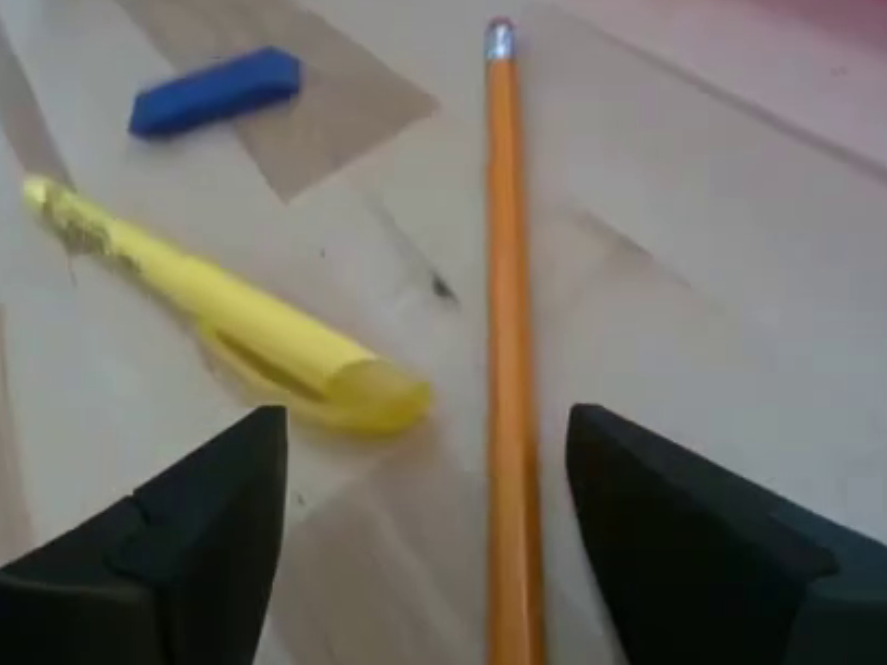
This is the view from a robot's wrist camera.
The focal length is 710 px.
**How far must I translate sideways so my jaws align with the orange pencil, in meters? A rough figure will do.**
From here, 0.01 m to the right.

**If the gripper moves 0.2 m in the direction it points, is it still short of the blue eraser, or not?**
no

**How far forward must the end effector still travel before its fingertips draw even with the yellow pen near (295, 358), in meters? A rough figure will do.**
0.02 m or so.

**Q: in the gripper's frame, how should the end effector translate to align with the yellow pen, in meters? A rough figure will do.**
Adjust 0.02 m to the left and 0.00 m up.

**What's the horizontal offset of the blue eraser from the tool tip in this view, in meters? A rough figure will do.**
Close to 0.04 m to the left.

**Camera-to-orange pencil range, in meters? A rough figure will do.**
Close to 0.10 m.

